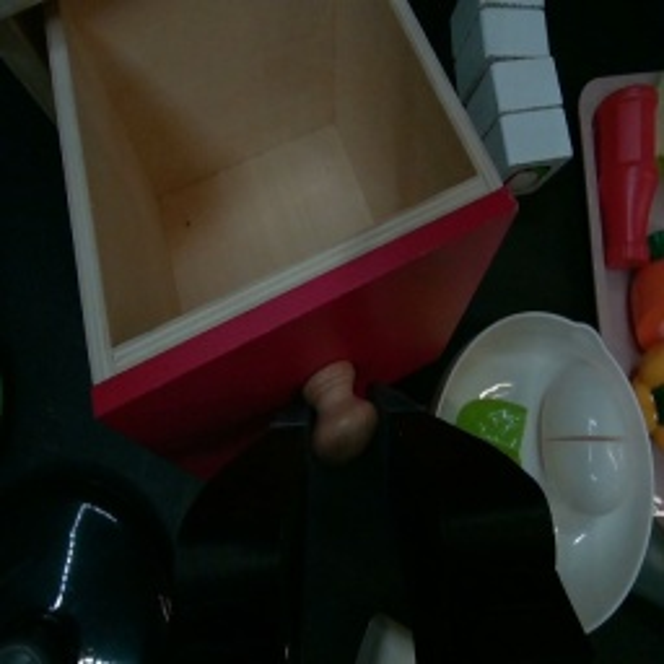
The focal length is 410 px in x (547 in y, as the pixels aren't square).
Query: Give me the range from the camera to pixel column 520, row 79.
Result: Looking through the camera, pixel column 520, row 79 is about 21 cm away.
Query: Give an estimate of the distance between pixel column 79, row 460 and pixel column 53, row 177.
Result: The 3D distance between pixel column 79, row 460 and pixel column 53, row 177 comes to 11 cm.
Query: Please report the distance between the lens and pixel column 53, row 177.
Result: The estimated depth of pixel column 53, row 177 from the camera is 21 cm.
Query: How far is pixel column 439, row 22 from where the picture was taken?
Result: Looking through the camera, pixel column 439, row 22 is about 25 cm away.
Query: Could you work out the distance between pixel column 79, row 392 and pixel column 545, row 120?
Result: Between pixel column 79, row 392 and pixel column 545, row 120, the distance is 26 cm.
